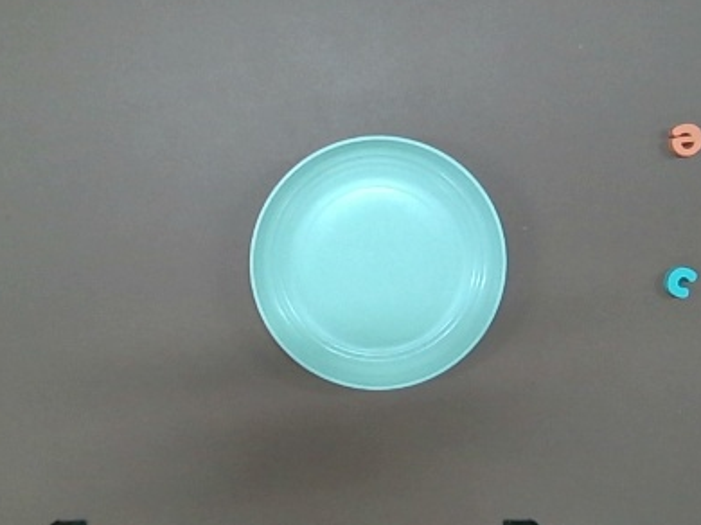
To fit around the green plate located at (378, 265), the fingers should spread 7.7 inches.
